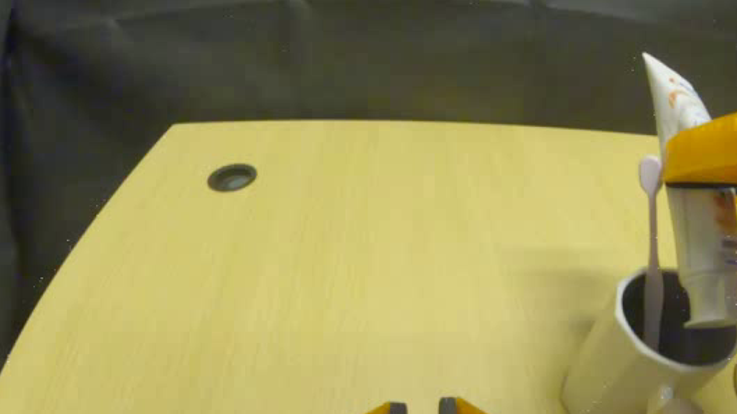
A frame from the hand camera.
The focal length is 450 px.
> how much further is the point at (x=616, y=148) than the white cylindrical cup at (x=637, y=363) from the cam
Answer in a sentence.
The gap is 39.3 centimeters.
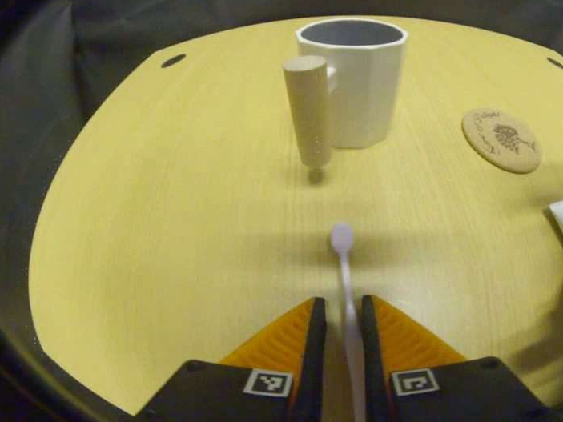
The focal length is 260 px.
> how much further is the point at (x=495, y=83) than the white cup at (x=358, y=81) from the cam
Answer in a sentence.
The gap is 6.9 centimeters.
